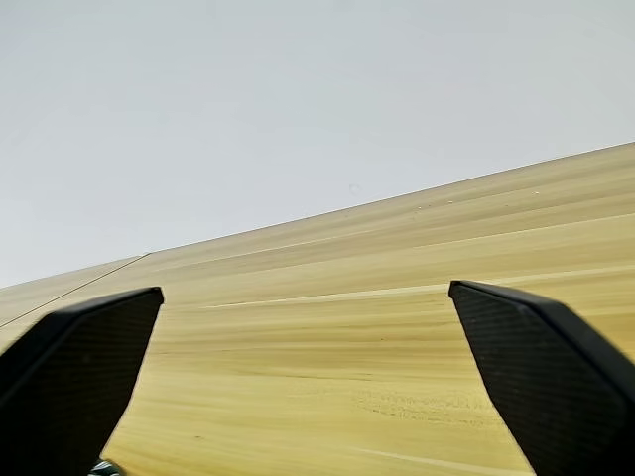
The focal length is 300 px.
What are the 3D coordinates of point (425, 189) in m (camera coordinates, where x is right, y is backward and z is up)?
(0.221, -0.615, 0.137)

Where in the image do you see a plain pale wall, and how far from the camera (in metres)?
(297, 99), 0.578 metres

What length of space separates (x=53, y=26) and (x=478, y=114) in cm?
88.2

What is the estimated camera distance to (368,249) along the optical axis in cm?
44.7

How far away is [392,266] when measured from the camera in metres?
0.373

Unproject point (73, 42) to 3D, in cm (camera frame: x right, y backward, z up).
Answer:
(-51.8, -63.0, 45.8)

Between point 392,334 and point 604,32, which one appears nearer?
point 392,334

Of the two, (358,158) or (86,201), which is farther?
(86,201)

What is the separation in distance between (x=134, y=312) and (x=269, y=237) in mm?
611

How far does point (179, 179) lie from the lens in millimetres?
732

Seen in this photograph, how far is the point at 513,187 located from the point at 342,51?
36.7 cm

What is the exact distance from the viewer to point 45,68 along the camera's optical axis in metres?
0.666

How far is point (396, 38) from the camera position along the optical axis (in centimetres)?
49.6

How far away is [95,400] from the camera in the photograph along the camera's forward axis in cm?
6.4

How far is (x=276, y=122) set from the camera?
611 millimetres

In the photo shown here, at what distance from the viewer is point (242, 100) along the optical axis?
61.0cm

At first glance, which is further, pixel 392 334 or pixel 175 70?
pixel 175 70

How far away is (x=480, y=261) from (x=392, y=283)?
96mm
